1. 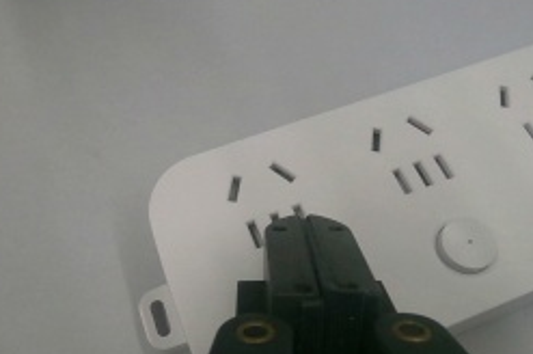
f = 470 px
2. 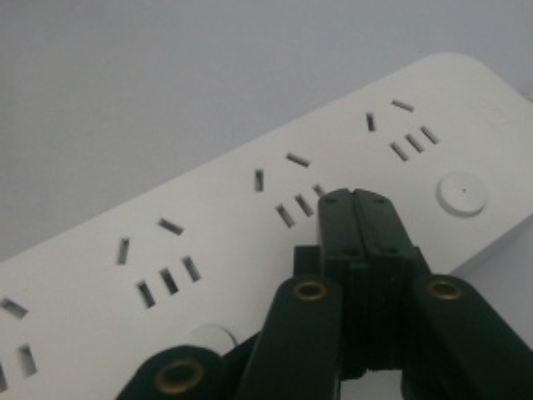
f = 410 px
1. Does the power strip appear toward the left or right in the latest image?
left
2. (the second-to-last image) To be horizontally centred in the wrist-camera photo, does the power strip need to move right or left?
left
